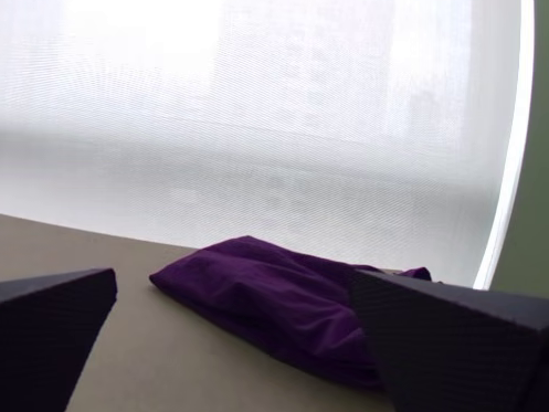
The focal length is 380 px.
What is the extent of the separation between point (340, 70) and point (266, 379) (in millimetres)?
501

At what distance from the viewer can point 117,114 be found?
0.59m

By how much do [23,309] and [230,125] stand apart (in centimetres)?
57.8

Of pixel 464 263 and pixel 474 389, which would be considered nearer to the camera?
pixel 474 389

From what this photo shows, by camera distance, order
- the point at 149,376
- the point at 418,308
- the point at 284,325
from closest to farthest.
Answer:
the point at 418,308
the point at 149,376
the point at 284,325

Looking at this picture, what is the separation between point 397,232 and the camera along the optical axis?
0.69 m

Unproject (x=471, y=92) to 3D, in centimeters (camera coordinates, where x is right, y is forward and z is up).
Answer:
(38.4, 63.8, 21.0)

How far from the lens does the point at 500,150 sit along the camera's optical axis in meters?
0.67

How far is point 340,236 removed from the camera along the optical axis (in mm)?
681

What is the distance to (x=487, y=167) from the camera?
67.9cm

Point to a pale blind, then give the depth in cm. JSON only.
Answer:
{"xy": [201, 63], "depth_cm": 58.5}

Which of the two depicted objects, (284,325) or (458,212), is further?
(458,212)

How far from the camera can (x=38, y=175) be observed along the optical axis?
0.60 meters

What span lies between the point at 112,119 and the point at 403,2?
1.834 feet

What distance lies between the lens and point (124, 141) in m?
0.60

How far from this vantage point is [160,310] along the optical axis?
1.227 feet

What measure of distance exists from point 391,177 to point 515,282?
0.39m

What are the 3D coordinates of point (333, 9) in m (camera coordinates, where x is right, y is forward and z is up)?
(0.107, 0.580, 0.332)
